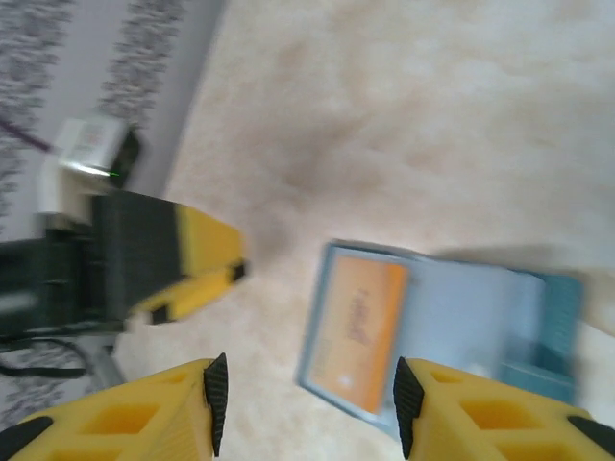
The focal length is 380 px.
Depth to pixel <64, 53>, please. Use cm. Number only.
50.7
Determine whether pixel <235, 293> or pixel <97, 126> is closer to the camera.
pixel <97, 126>
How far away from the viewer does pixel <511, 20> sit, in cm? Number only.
21.8
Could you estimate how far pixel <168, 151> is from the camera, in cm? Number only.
60.9
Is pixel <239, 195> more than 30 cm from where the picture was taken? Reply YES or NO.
YES.
